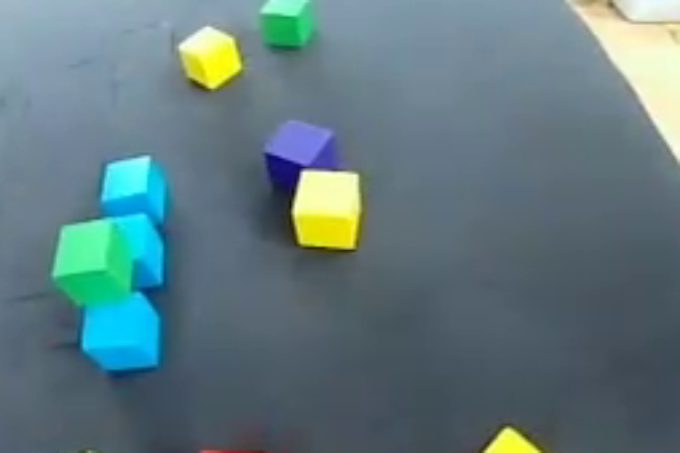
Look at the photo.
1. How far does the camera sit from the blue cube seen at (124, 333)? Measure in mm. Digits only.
263
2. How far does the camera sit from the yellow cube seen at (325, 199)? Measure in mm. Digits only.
290
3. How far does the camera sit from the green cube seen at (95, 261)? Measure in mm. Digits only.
250
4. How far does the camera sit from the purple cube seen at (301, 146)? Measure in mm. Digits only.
313
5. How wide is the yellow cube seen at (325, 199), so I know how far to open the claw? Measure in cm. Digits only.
3.4
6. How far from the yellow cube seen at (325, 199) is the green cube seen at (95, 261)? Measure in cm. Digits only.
12.0
